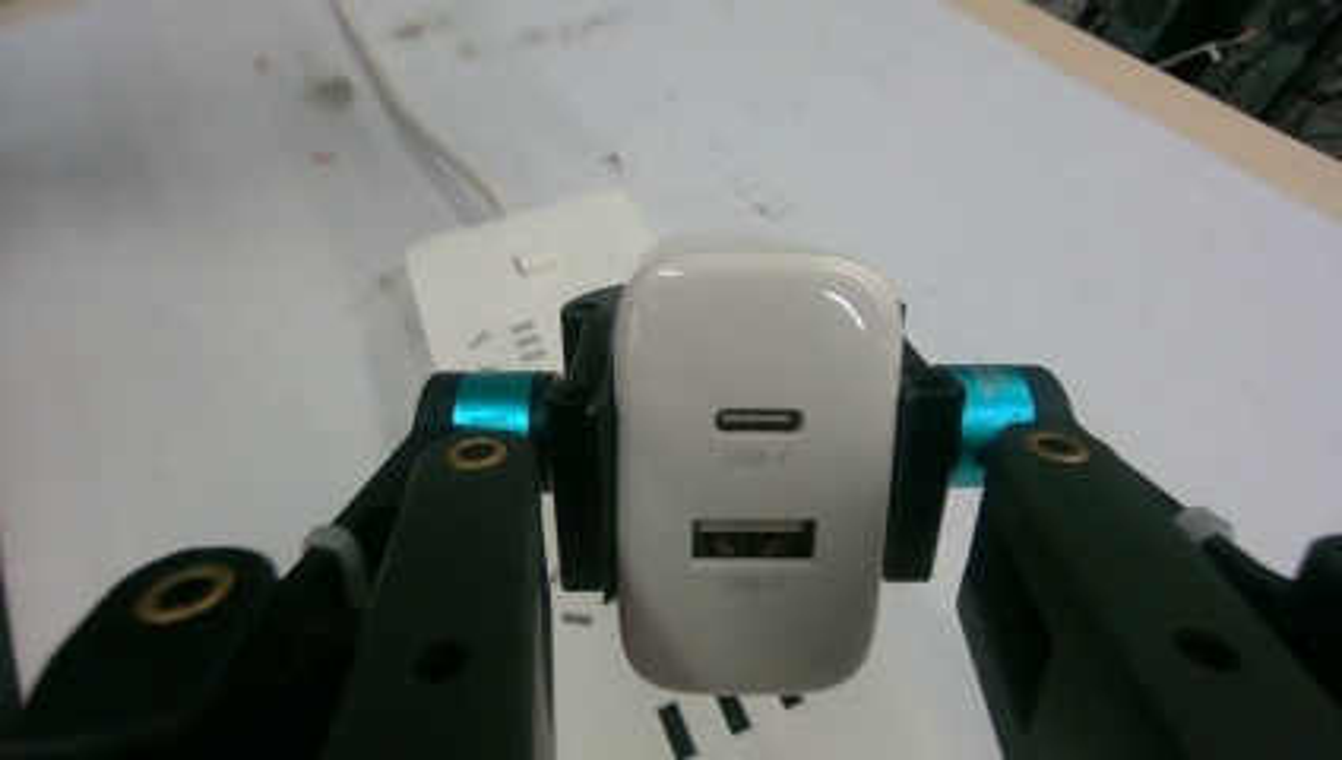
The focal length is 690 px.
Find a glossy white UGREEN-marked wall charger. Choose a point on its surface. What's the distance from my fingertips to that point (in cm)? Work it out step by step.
Where the fingertips would meet: pixel (724, 419), depth ≈ 11.2 cm
Glossy white UGREEN-marked wall charger: pixel (761, 324), depth ≈ 7.8 cm
Forward = object depth − fingertip depth = 7.8 − 11.2 = -3.4 cm
Right of the fingertips ≈ 0.2 cm
Down from the fingertips ≈ -1.3 cm
Distance = √(forward² + right² + down²) = √((-3.4)² + 0.2² + (-1.3)²) = 3.6 cm
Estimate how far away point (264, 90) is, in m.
0.36
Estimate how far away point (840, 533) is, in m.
0.08
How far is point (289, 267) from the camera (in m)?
0.28
